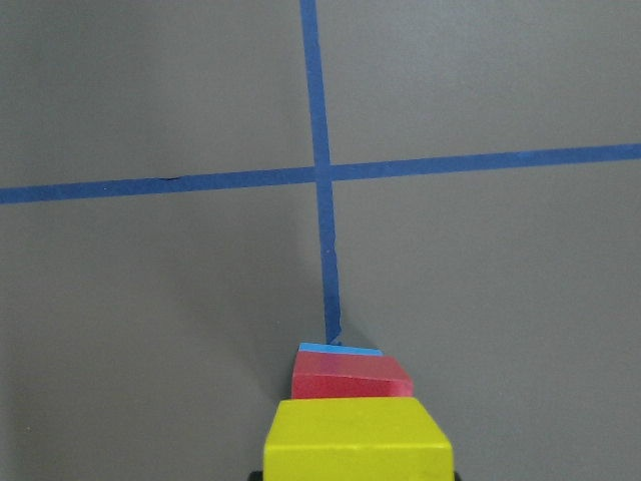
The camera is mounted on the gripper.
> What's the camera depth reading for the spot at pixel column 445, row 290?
11.3 in
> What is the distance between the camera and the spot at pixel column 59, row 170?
11.5 in
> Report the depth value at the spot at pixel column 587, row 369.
11.2 in
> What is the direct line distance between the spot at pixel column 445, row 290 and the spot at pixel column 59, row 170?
9.9 in
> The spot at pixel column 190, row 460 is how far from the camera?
11.2 in
